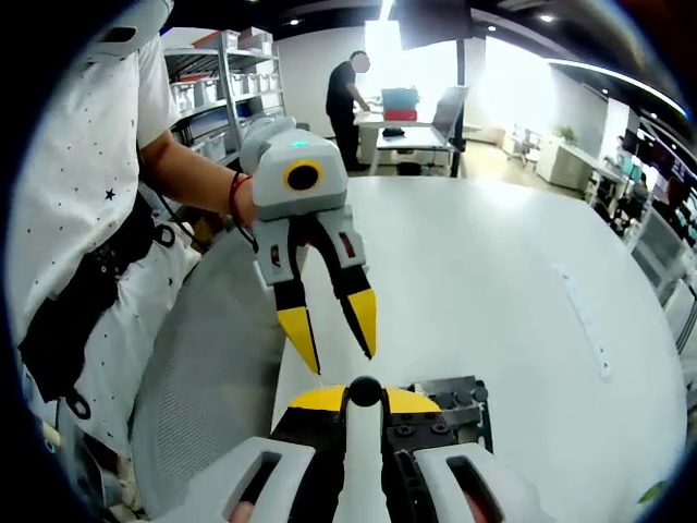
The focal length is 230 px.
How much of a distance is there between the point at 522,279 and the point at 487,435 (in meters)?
0.319

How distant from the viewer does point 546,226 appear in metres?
0.517

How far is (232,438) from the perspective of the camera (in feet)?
0.727

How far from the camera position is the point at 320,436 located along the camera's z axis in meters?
0.062

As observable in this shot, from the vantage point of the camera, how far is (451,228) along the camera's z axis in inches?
20.37

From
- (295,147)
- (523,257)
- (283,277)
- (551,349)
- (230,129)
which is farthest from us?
(230,129)

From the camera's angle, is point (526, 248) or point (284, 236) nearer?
point (284, 236)

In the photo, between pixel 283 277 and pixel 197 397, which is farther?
pixel 197 397

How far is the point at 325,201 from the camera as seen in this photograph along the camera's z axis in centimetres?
18.4

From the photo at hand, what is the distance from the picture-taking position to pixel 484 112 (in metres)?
2.937

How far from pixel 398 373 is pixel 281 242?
0.236 m

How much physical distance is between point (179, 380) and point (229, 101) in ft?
6.576

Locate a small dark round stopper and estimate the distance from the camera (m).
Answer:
(365, 388), 0.118 m

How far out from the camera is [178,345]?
220mm

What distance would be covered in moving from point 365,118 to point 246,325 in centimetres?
222.8

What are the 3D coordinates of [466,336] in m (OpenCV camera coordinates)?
(0.171, 0.094, 0.329)

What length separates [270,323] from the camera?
14.29 inches

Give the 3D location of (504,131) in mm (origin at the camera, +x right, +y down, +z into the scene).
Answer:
(2752, -2725, 3065)
